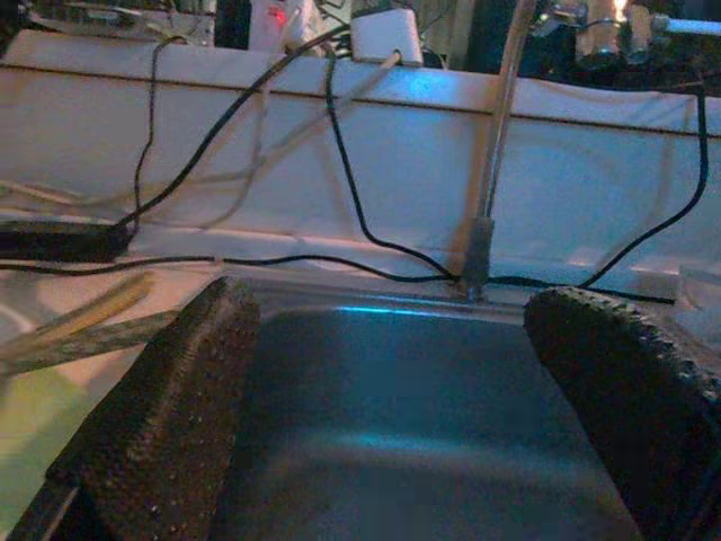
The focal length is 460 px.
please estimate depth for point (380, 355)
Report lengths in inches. About 18.5 in.
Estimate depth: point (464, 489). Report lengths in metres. 0.459 m or so.
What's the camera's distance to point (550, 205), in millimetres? It's 517 mm away.
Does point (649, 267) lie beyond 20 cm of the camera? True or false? true
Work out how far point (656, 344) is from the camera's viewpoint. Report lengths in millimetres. I'd estimate 69 mm.
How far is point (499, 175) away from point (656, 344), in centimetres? 46.4 cm or so.
